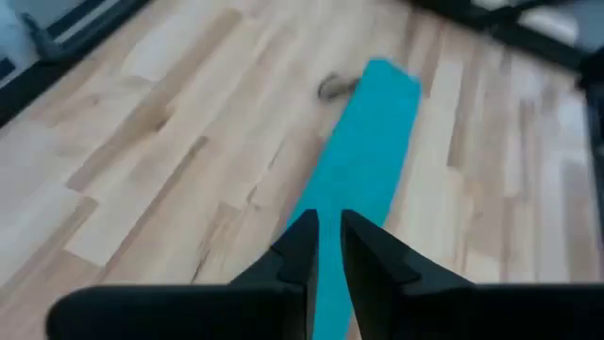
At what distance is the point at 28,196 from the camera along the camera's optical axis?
12.60 inches

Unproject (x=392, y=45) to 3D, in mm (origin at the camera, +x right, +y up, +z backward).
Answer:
(164, 238, -569)

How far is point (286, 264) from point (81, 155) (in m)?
0.386

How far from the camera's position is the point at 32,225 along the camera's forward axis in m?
0.308

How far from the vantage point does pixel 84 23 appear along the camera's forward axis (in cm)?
43.5

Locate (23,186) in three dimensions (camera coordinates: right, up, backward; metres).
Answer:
(-0.302, -0.014, -0.324)

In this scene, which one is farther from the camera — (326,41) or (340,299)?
(326,41)

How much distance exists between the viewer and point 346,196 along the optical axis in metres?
0.372

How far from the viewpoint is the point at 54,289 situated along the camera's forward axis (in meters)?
0.287

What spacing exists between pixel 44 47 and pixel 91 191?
0.205 meters

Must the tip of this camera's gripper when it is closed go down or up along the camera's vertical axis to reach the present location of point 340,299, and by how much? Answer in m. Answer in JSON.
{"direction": "down", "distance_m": 0.105}

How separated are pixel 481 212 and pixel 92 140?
507 mm

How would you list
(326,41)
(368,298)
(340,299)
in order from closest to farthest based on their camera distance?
(368,298), (340,299), (326,41)

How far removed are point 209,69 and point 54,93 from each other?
19.7cm

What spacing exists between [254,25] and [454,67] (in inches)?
14.85

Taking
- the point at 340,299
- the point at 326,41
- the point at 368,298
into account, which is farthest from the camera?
the point at 326,41

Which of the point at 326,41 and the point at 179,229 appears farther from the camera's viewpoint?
the point at 326,41

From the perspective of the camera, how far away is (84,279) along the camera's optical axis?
29.5 centimetres

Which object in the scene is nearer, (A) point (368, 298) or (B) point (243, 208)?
(A) point (368, 298)

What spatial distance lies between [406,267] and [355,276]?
0.085ft

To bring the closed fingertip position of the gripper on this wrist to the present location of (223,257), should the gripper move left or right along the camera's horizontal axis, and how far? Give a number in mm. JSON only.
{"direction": "left", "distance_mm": 98}

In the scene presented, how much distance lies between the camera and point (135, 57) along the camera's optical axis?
1.427ft

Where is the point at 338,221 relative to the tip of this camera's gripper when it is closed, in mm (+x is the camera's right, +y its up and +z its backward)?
(29, -36, -241)

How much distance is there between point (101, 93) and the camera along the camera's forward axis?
39.6 centimetres

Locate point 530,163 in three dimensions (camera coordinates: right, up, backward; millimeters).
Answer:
(365, 15, -488)

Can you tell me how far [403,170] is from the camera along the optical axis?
0.424 meters

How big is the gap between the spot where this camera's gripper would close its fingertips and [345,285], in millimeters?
220
